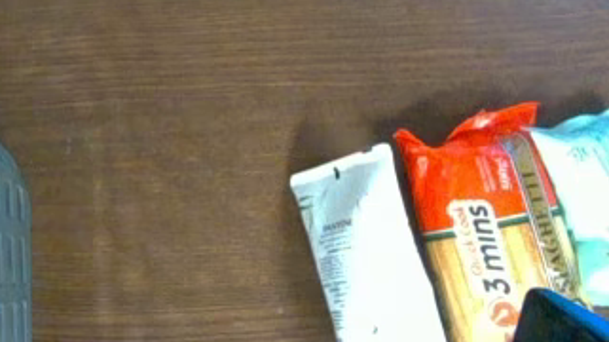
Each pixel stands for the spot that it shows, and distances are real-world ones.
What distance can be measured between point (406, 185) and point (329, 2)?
0.141 m

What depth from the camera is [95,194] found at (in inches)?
16.28

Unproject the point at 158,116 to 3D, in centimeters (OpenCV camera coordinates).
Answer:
(-10.3, -3.8, 42.4)

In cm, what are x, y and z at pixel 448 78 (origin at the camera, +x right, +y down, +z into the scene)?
(9.7, -6.4, 43.6)

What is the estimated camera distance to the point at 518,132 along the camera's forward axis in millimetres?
396

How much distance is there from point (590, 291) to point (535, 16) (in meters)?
0.186

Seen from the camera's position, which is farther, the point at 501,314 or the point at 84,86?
the point at 84,86

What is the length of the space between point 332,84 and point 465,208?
0.121 m

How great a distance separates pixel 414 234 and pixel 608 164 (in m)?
0.117

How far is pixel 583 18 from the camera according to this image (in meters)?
0.446

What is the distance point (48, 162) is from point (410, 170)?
24.6cm

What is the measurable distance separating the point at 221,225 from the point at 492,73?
8.33 inches

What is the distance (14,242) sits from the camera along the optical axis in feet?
1.214

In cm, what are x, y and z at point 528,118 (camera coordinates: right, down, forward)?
(13.8, -3.4, 40.7)

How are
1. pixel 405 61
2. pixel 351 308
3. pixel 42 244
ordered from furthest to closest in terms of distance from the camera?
pixel 405 61 → pixel 42 244 → pixel 351 308

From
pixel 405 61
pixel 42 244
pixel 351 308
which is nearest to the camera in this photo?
pixel 351 308

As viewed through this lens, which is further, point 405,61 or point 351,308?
point 405,61

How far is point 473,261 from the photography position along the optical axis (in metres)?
0.380

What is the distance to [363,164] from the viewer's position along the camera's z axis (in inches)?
15.15

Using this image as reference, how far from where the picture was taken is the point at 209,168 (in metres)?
0.420

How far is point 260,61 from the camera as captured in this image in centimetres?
43.3

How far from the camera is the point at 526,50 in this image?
17.36 inches

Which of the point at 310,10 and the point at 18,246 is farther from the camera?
the point at 310,10
